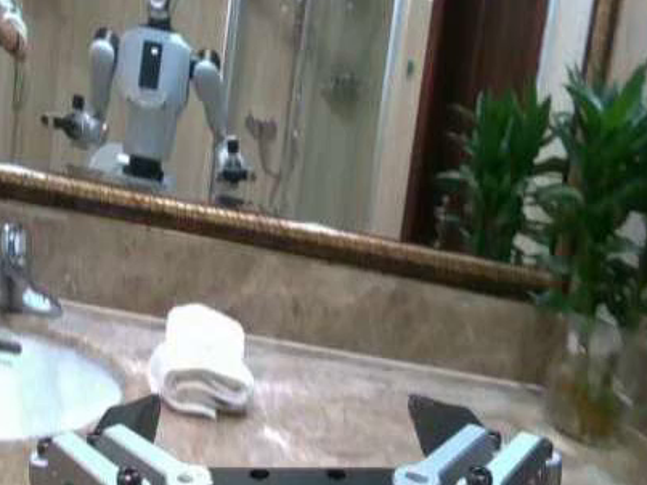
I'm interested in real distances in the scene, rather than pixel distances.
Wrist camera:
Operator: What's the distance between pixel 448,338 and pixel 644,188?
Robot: ~35.8 centimetres
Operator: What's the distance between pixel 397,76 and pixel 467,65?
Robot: ~55.3 centimetres
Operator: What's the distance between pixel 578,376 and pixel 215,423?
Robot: ~57.3 centimetres
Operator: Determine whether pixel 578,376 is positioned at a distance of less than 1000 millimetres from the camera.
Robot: yes
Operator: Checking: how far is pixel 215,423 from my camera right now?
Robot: ~63.3 centimetres
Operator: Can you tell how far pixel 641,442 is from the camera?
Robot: ~91.1 centimetres
